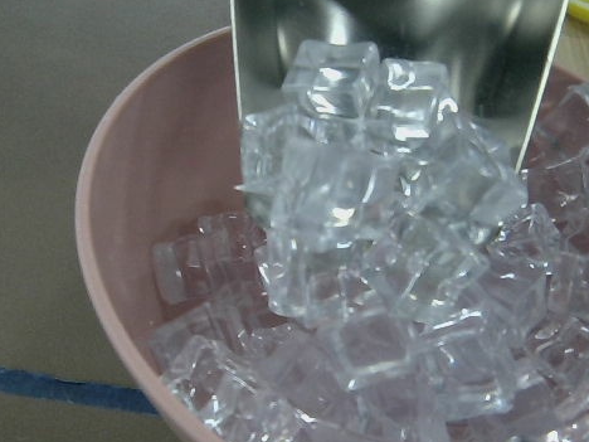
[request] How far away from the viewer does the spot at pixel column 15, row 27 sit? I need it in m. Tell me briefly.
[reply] Approximately 0.343 metres.
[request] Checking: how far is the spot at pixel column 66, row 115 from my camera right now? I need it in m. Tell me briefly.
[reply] It's about 0.309 metres away.
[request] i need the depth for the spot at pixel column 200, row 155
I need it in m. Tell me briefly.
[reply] 0.225 metres or so.
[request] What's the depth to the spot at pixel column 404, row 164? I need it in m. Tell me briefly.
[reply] Looks like 0.165 metres.
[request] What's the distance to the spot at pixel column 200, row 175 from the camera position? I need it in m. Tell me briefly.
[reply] Roughly 0.226 metres from the viewpoint.
